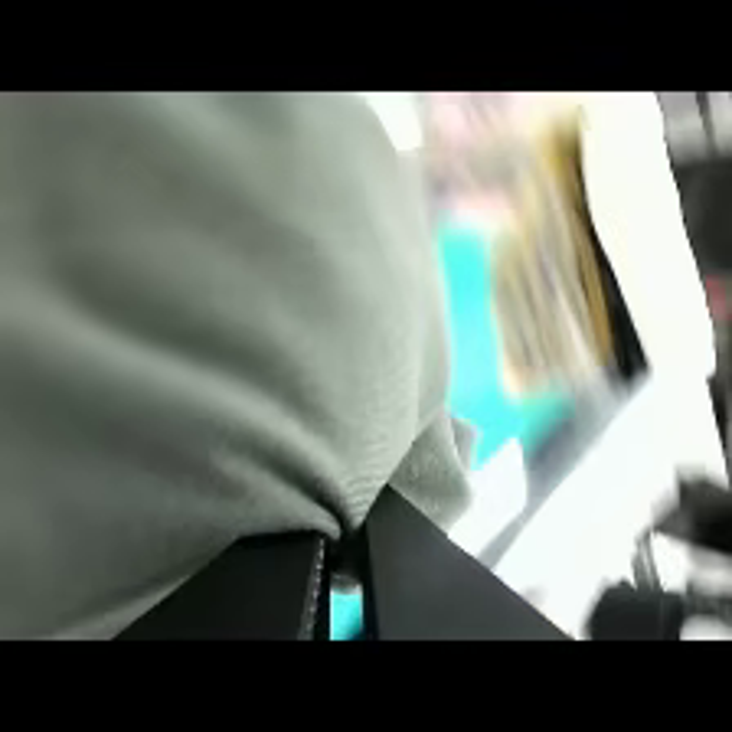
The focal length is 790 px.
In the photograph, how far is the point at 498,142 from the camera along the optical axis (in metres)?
0.76

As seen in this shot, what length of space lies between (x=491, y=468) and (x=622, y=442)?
28.7 centimetres

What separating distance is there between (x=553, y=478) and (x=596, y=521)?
103 mm

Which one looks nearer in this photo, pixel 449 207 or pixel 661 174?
pixel 449 207

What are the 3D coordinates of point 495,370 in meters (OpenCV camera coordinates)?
(0.142, -0.006, 0.721)

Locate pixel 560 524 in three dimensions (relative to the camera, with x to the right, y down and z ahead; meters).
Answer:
(0.221, 0.148, 0.790)

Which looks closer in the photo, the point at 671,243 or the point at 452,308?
the point at 452,308

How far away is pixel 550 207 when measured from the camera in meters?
0.83

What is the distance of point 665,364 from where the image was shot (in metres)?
0.94

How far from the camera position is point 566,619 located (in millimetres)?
783

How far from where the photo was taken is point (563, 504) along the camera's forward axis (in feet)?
2.63

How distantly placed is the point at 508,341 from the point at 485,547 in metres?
0.19

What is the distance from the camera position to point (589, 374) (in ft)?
2.85

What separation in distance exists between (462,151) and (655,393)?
1.540 ft

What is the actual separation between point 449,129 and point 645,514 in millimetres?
535

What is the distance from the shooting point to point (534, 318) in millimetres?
785

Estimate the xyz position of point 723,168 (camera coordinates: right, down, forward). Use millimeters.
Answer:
(565, -309, 1158)

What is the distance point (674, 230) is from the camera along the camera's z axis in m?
0.97

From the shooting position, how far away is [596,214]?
0.89 m

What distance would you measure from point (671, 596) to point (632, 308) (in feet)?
1.05
